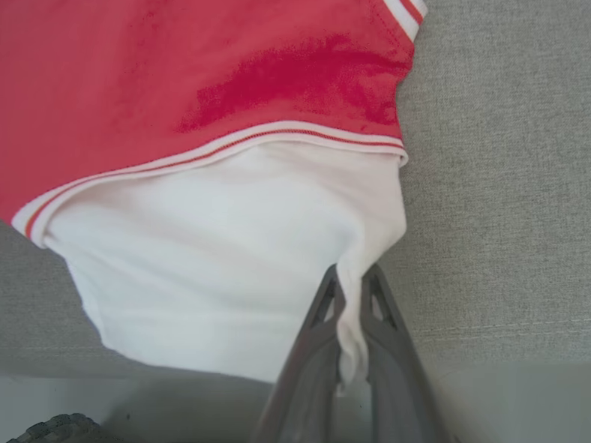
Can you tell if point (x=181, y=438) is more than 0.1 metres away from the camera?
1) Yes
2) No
1)
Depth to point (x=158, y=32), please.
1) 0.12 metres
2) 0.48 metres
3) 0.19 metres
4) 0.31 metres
3)
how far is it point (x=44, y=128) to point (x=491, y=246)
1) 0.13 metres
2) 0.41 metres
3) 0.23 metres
3)
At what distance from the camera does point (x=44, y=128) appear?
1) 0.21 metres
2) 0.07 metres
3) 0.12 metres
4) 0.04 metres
1)
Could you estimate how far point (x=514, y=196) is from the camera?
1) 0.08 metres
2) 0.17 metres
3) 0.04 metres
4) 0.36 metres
2)
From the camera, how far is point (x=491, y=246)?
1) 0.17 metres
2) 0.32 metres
1)
